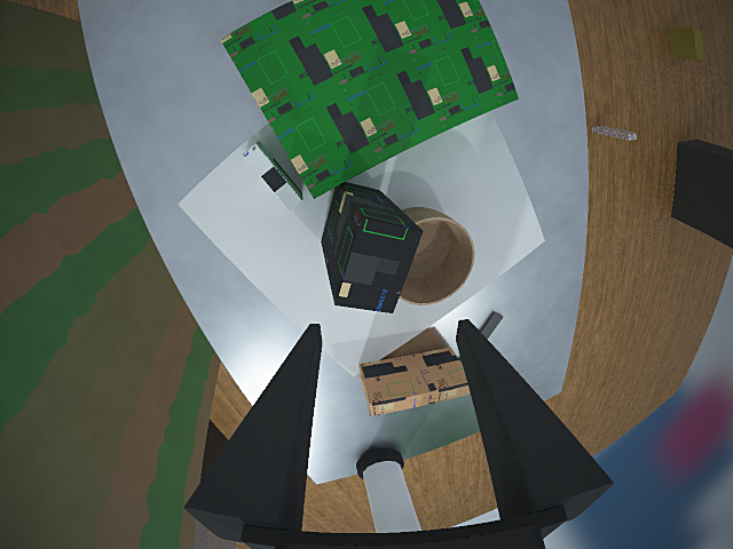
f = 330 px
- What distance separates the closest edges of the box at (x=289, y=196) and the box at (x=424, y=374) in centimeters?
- 23.2 centimeters
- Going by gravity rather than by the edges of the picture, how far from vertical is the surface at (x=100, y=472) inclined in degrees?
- 0°
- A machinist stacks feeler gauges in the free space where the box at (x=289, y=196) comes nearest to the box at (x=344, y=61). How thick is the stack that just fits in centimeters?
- 1.1 centimeters
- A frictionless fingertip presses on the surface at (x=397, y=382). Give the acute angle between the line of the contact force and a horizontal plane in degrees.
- 0°
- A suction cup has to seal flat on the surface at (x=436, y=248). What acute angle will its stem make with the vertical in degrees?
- 0°
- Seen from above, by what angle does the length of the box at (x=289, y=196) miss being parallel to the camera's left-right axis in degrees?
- 55°
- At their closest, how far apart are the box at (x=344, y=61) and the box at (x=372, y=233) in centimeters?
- 0.6 centimeters
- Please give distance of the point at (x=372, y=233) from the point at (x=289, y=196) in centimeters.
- 11.2 centimeters
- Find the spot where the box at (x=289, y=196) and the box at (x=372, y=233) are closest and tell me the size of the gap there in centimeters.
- 3.0 centimeters
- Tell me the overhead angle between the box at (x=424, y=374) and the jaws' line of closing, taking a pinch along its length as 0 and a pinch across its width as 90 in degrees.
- 1°
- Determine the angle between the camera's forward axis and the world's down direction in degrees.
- 29°
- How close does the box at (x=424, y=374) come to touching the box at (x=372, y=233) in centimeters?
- 16.5 centimeters
